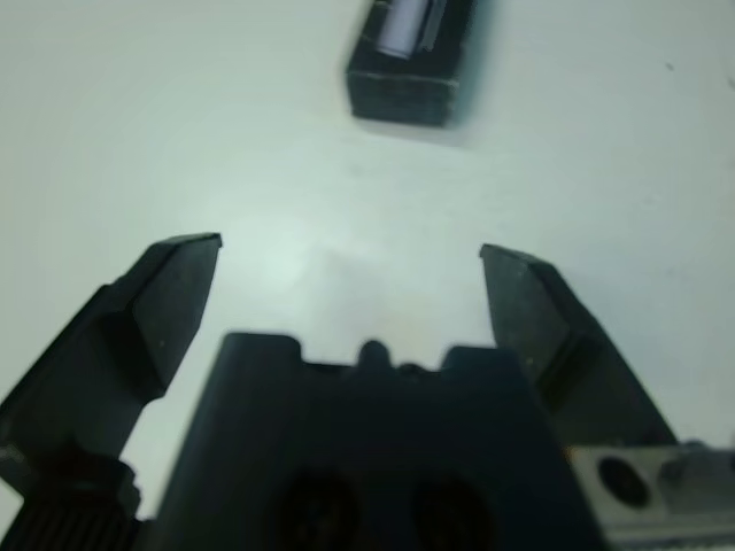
1. what is distance of the closed box near 414,86 to the camera
6.5in.
2. Quick one: depth of the spot at pixel 252,38?
8.8in.
3. How far back from the lens is the spot at pixel 391,341?
5.9in.
4. Is the spot at pixel 620,161 nearer the camera than the spot at pixel 86,247, or is it the reverse?
The spot at pixel 620,161.
5. Please identify which of the spot at pixel 602,342 and the spot at pixel 699,153 is nearest the camera.
The spot at pixel 602,342.
6. The spot at pixel 534,37 is less than 18in from camera, true?
Yes.
7. What's the 3D distance the spot at pixel 534,37 to the closed box near 414,86?
3.6in.
